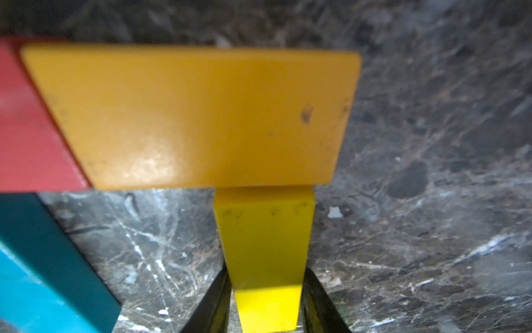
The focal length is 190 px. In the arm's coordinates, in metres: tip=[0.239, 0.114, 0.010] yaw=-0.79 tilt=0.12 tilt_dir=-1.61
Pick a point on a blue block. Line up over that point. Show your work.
Blue block: pixel (56, 297)
Spot straight below the gripper: (264, 276)
Error right in the image ≈ -0.081 m
Error up in the image ≈ 0.016 m (measured parallel to the ground, though from here the point appears below the landing spot)
Image right, in the arm's axes = (cos(yaw), sin(yaw)) = (cos(-0.79), sin(-0.79)) = (0.704, -0.710)
Image up, in the arm's axes = (-sin(yaw), cos(yaw)) = (0.710, 0.704)
Move = error right * image right + error up * image up = -0.081 * (0.704, -0.710) + 0.016 * (0.710, 0.704) = (-0.046, 0.069) m
Target = tip + move = (0.239, 0.114) + (-0.046, 0.069) = (0.193, 0.183) m
Distance to move = sqrt((-0.046)^2 + 0.069^2) = 0.083 m
Already lined up (within 0.02 m)? 0.083 >= 0.02, so no
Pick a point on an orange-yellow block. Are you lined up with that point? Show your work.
Orange-yellow block: pixel (167, 116)
Spot straight below the gripper: (264, 276)
Error right in the image ≈ -0.022 m
Error up in the image ≈ 0.081 m
Image right, in the arm's axes = (cos(yaw), sin(yaw)) = (cos(-0.79), sin(-0.79)) = (0.704, -0.710)
Image up, in the arm's axes = (-sin(yaw), cos(yaw)) = (0.710, 0.704)
Move = error right * image right + error up * image up = -0.022 * (0.704, -0.710) + 0.081 * (0.710, 0.704) = (0.042, 0.073) m
Target = tip + move = (0.239, 0.114) + (0.042, 0.073) = (0.281, 0.187) m
Distance to move = sqrt(0.042^2 + 0.073^2) = 0.084 m
Lined up (within 0.02 m)? 0.084 >= 0.02, so no
